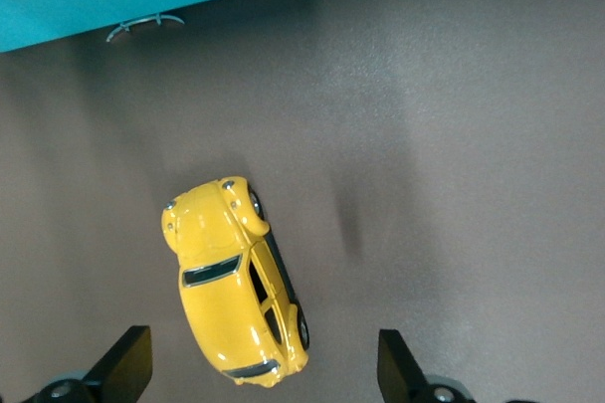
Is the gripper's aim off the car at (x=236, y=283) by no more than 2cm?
no

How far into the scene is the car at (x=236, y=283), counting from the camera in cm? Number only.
16.6

